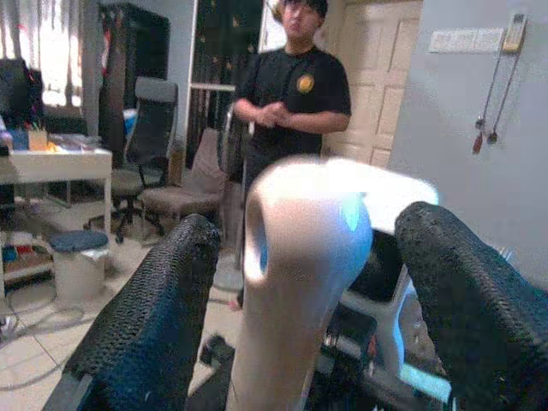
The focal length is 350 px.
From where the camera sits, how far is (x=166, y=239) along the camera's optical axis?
9.0 cm

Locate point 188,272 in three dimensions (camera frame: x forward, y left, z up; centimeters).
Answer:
(7.8, 2.0, -1.5)

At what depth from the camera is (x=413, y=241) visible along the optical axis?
0.09 metres

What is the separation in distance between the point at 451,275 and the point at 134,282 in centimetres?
6.9

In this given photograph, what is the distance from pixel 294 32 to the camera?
3.786ft

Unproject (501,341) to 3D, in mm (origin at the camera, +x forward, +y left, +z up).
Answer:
(62, -40, -24)

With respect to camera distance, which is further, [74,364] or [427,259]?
[427,259]

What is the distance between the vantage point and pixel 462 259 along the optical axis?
74 mm

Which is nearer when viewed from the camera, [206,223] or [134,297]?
[134,297]

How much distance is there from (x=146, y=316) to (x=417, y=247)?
6.7cm

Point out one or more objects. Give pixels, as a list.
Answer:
- person [295, 86]

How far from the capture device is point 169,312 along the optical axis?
6.5cm

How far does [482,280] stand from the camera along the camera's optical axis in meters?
0.07

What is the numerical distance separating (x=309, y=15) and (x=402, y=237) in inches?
47.72

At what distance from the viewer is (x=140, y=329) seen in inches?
2.40

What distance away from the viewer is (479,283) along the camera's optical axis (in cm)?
6.8

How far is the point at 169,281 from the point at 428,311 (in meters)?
0.06
